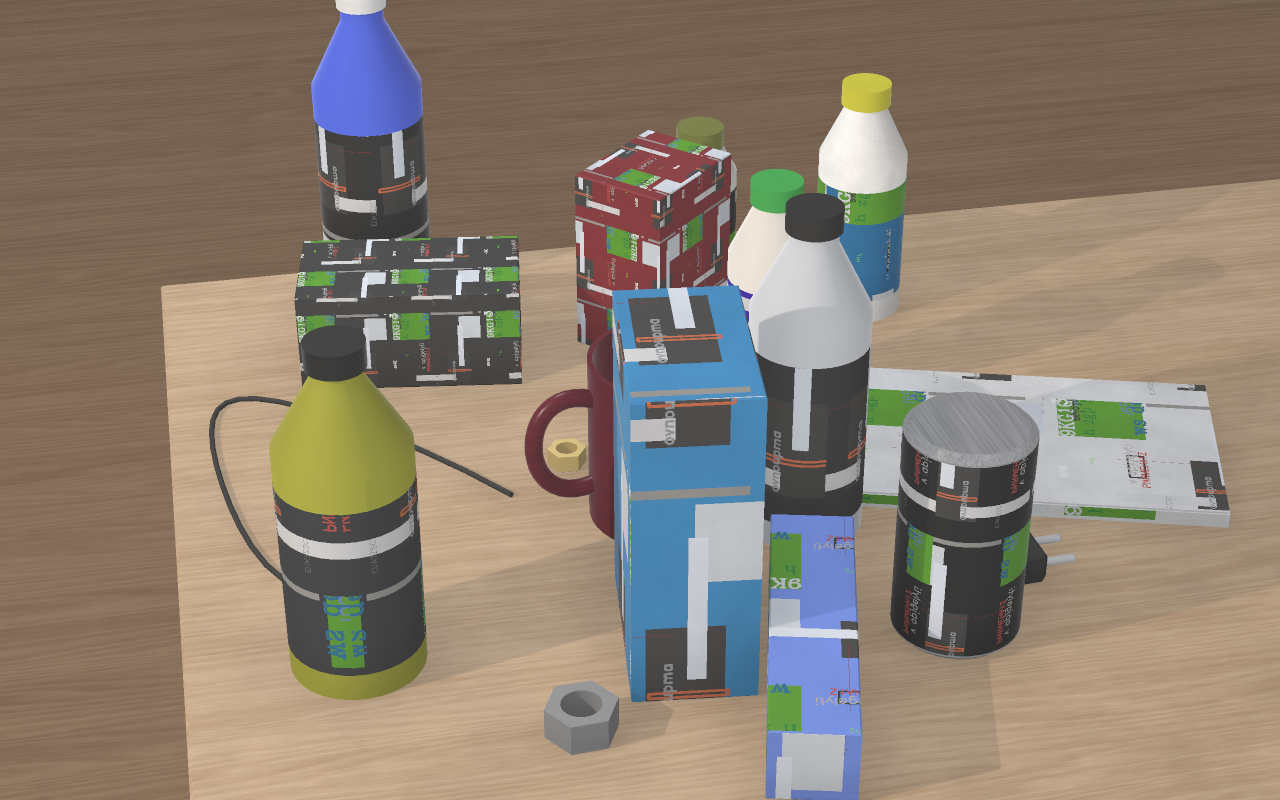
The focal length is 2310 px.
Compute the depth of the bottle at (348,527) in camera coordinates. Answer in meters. About 1.083m
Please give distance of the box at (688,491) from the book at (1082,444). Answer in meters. About 0.336m
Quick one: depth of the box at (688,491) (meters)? About 1.071m
